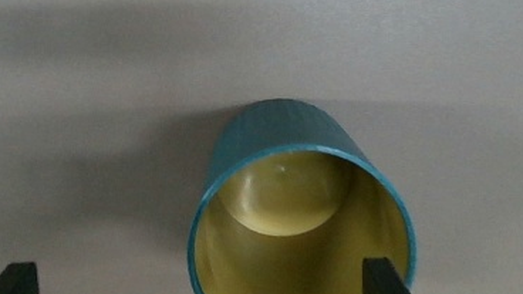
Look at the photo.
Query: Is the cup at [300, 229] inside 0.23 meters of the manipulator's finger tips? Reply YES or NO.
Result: YES
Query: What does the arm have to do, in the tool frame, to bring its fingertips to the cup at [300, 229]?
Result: right 0.043 meters; down 0.038 meters; forward 0.116 meters
